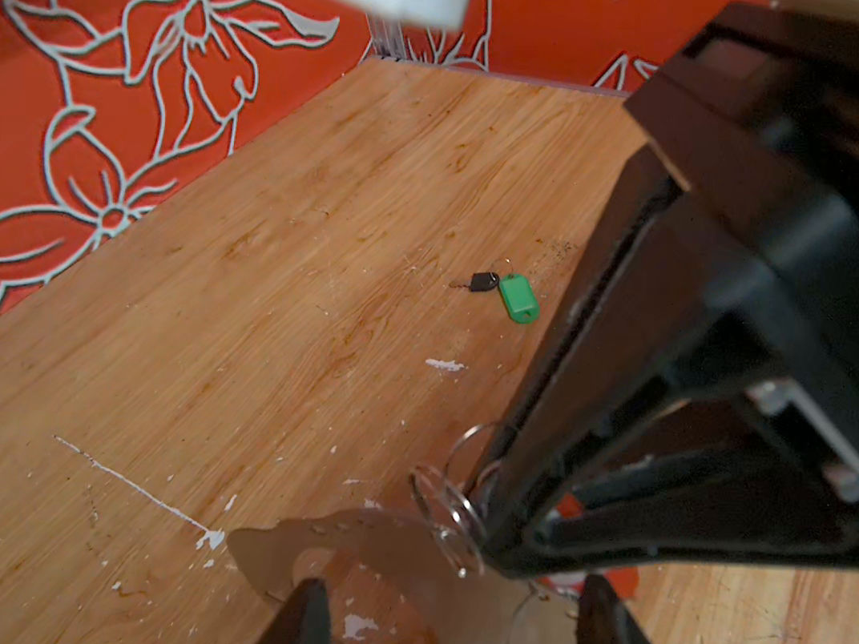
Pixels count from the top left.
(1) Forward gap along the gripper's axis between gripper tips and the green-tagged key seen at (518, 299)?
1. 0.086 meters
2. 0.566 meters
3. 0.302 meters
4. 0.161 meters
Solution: 3. 0.302 meters
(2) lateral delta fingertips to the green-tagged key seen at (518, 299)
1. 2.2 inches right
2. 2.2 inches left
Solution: 1. 2.2 inches right
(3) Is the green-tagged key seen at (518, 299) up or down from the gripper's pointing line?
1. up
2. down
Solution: 2. down
